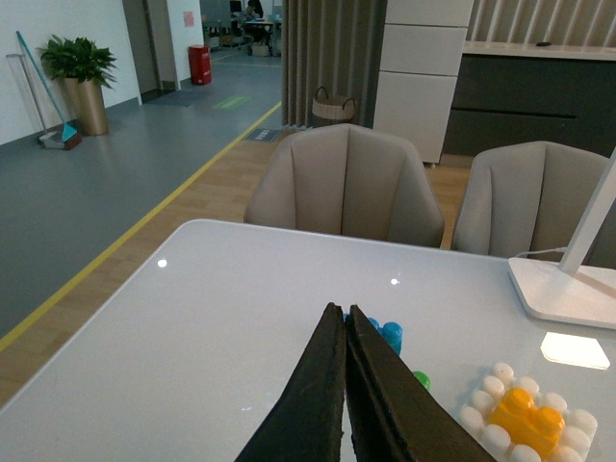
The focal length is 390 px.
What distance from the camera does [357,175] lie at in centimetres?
90.2

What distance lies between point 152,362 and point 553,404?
0.517m

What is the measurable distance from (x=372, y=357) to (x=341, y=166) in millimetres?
853

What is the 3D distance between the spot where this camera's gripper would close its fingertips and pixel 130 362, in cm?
52.9

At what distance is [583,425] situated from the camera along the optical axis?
0.440 m

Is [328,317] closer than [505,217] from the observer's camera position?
Yes

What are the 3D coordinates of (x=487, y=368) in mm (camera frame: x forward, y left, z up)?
(538, -255, -186)

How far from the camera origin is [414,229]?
88.3cm

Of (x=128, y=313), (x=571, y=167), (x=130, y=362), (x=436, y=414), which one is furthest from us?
(x=571, y=167)

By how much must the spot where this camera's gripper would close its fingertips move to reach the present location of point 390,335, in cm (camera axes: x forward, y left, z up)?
(40.8, -10.2, -11.1)

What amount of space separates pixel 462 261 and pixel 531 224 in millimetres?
240

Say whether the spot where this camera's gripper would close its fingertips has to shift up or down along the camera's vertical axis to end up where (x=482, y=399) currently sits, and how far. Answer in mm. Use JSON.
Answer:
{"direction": "down", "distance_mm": 175}

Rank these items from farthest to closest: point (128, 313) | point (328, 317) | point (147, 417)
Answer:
point (128, 313)
point (147, 417)
point (328, 317)

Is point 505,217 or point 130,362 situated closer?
point 130,362

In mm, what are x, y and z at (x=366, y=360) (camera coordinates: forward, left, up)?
(77, -12, -25)

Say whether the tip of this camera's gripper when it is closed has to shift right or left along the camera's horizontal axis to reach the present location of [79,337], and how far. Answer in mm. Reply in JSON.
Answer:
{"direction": "left", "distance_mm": 351}

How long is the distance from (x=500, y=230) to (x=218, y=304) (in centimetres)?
64.9

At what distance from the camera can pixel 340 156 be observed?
90.1 cm

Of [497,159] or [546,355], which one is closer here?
[546,355]

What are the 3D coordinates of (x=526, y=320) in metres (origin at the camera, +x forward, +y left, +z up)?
(0.635, -0.366, -0.142)

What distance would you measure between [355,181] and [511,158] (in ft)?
1.168

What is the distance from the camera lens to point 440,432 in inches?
2.37

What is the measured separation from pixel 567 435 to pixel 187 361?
1.559ft

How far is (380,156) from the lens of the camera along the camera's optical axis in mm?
878

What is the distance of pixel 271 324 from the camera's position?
23.96 inches

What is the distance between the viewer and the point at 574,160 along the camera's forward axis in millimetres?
857

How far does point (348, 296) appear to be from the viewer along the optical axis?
677mm
